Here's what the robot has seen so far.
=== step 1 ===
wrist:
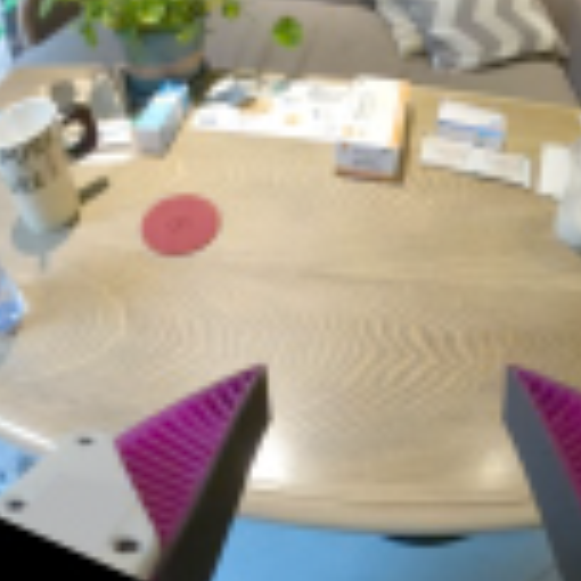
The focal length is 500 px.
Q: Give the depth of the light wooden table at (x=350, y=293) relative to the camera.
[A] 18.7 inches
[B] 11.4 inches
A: A
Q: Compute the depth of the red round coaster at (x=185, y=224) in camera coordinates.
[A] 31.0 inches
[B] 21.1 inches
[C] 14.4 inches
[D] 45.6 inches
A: B
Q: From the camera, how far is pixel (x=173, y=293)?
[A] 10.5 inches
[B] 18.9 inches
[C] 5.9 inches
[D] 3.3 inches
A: B
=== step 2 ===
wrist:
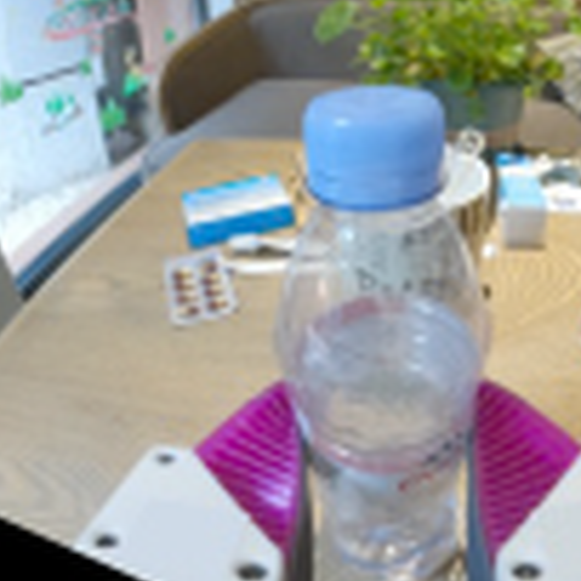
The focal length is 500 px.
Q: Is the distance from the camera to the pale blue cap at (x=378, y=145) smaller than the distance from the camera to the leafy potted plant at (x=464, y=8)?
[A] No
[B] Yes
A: B
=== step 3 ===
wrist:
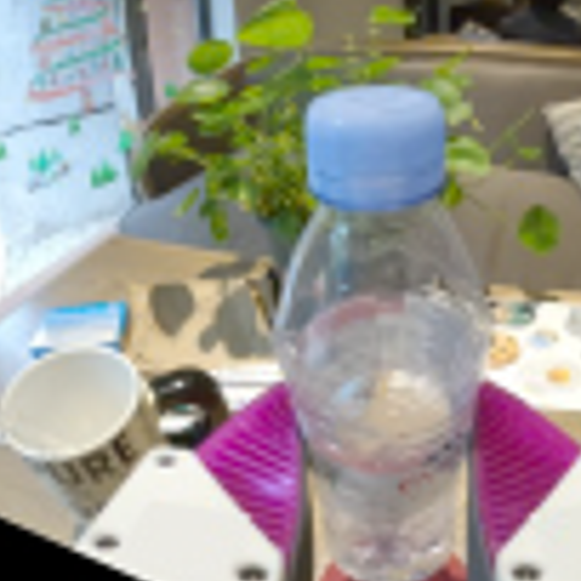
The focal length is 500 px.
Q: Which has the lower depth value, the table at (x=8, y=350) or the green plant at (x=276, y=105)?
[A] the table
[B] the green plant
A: B
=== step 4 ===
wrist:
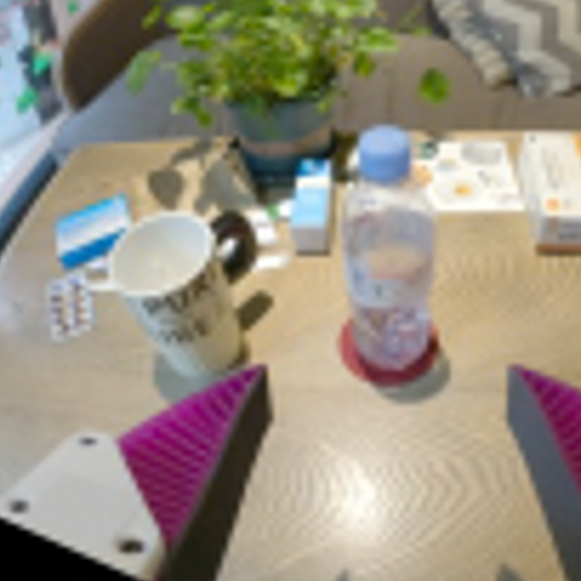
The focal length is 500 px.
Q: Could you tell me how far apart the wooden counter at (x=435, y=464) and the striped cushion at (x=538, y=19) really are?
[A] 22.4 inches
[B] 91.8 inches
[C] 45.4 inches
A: C
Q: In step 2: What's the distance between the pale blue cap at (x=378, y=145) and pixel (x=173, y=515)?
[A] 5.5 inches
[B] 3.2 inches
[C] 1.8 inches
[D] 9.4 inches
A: B
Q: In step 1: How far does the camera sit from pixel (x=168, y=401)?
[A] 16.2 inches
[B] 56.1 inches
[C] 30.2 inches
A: A
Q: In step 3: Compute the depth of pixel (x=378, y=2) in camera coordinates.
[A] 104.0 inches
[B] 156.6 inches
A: A
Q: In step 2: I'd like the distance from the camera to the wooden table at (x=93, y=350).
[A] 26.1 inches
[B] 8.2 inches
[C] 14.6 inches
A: C
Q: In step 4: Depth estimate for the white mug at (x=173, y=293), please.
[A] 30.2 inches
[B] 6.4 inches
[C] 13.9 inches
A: C
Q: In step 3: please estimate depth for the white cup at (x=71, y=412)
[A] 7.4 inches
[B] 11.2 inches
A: B
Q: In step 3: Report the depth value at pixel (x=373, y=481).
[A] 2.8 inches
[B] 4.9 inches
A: B
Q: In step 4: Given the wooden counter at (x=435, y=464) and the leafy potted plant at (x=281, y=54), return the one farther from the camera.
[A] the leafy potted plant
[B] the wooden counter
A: A
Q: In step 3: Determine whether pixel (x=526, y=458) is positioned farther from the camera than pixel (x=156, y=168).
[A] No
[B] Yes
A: A
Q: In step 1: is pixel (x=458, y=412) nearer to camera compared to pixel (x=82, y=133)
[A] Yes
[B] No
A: A
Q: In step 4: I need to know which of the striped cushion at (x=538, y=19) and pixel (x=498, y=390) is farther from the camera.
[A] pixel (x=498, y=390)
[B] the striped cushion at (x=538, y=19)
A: B
